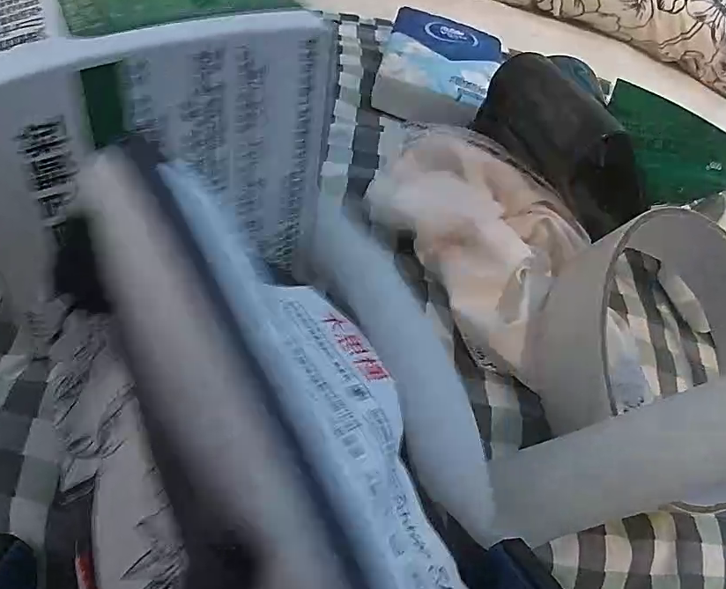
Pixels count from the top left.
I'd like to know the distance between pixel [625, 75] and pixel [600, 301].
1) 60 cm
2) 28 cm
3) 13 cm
2

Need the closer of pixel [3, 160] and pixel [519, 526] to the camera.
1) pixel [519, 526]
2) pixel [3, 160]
2

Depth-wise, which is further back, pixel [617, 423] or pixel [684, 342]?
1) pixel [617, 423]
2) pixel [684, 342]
2

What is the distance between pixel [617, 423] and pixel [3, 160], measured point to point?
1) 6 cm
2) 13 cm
2

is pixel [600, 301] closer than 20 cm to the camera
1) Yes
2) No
1

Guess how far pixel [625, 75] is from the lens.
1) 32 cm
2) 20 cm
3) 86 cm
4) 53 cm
1

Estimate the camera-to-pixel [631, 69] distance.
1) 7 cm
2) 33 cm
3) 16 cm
2

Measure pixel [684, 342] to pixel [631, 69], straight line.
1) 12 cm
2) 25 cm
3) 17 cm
2

